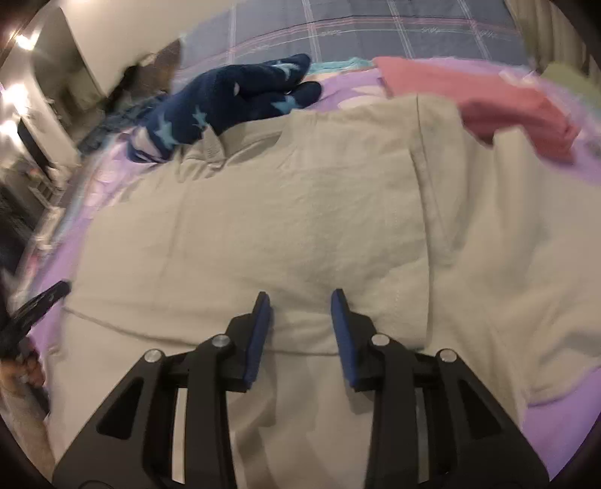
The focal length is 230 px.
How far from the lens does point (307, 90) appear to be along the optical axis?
261 mm

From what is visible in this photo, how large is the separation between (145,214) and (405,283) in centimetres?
24.8

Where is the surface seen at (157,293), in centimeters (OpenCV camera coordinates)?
(-10.2, 4.0, 13.9)

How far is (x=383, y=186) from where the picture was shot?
128 millimetres

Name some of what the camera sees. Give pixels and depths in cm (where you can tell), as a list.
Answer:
- pink garment [481,102]
- navy star-patterned garment [233,102]: 18.7 cm
- beige garment [293,226]: 13.4 cm

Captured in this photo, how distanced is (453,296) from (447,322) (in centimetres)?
1.2

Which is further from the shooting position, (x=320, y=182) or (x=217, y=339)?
(x=320, y=182)

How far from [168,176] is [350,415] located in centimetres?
28.6

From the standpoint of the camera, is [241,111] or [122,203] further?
[122,203]

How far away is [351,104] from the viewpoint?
0.204m

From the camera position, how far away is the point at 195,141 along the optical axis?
222 mm

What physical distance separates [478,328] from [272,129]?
20.9 centimetres

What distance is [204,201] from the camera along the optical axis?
179mm

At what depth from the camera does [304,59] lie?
26.0cm

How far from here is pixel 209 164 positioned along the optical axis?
208mm

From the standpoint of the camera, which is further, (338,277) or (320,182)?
(320,182)

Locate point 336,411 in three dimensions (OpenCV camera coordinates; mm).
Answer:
(14, 68, 71)

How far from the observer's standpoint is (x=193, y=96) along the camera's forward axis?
0.605 feet
